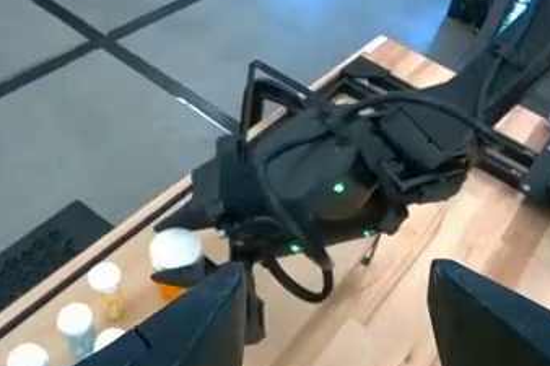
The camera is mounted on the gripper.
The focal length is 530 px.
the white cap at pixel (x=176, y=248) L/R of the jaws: left
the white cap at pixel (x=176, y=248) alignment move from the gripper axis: 11.1 centimetres left, then 15.0 centimetres down
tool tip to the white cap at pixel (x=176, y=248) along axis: 32.8 centimetres
